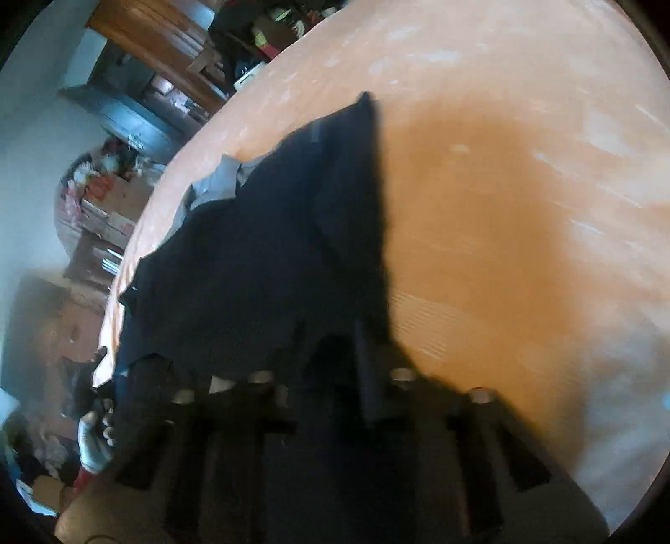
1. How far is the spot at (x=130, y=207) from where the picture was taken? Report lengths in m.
1.458 m
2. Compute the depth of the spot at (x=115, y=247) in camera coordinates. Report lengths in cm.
141.1 cm
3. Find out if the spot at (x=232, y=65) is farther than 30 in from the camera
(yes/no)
yes
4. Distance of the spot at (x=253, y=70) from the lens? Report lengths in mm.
1107 mm
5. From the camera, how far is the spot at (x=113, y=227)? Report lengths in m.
1.361 m
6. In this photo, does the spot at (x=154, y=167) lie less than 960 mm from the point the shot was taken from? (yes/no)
no
